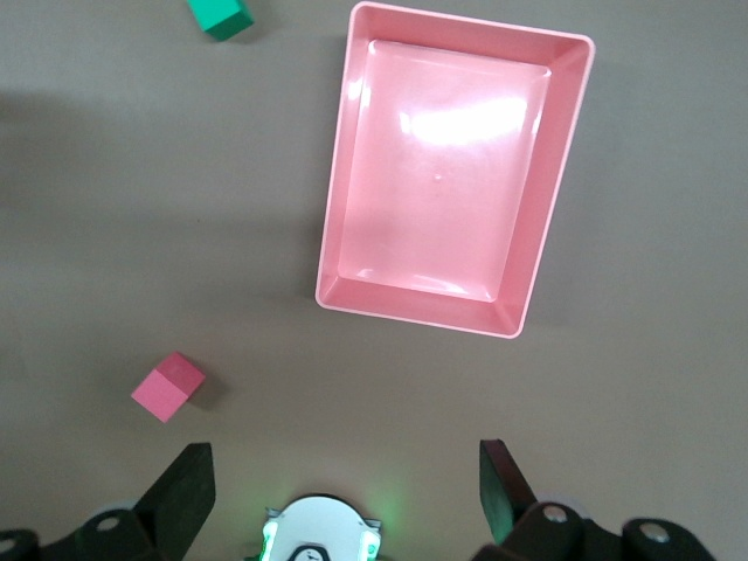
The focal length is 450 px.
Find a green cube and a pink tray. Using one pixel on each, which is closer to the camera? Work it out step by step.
Green cube: at (222, 18), depth ≈ 49.4 cm
Pink tray: at (461, 105), depth ≈ 54.9 cm
Compare the depths: 49.4 < 54.9
Answer: green cube
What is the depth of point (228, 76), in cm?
55.7
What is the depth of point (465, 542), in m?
0.737
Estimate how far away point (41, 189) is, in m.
0.613
